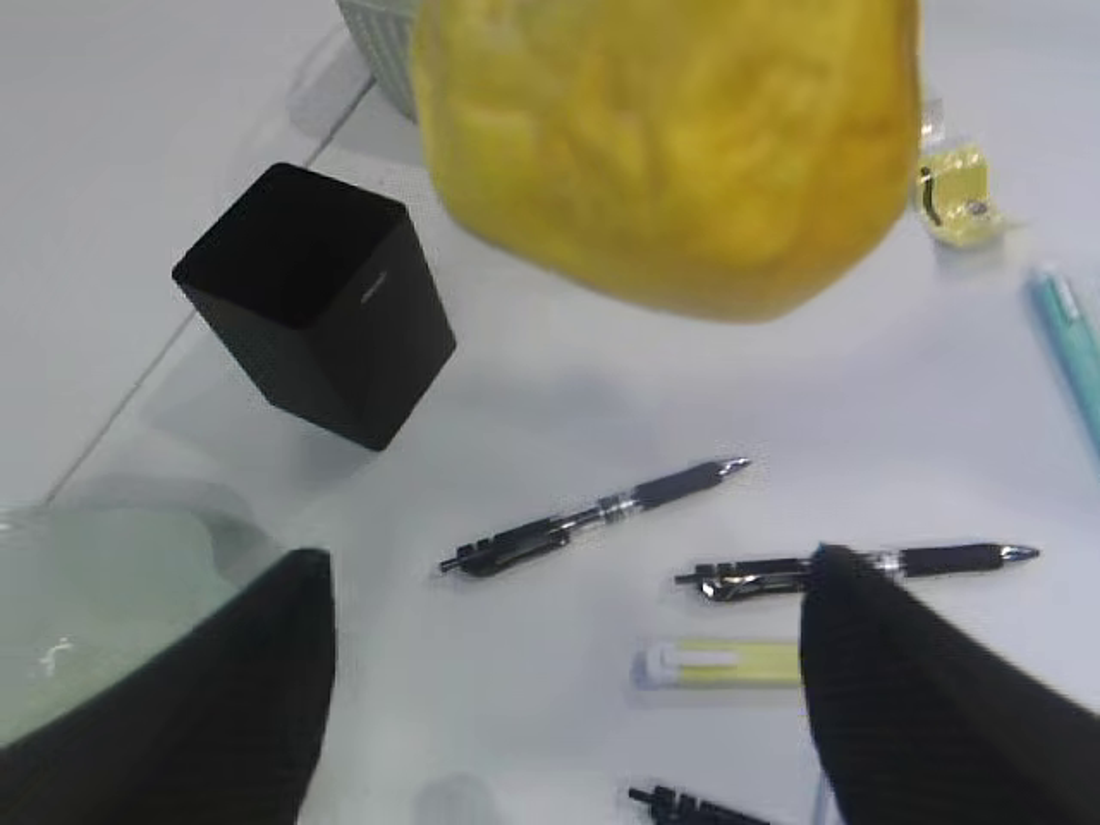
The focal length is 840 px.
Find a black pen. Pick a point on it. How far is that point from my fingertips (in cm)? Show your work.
Where the fingertips would meet: pixel (567, 607), depth ≈ 12.0 cm
Black pen: pixel (487, 557), depth ≈ 36.9 cm
Forward = object depth - fingertip depth = 36.9 - 12.0 = 24.9 cm
Right of the fingertips ≈ -3.0 cm
Down from the fingertips ≈ 4.4 cm
Straight-line distance = sqrt(forward^2 + right^2 + down^2) = sqrt(24.9^2 + (-3.0)^2 + 4.4^2) = 25.5 cm
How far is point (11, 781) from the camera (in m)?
0.066
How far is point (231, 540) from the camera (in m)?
0.396
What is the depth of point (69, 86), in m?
0.598
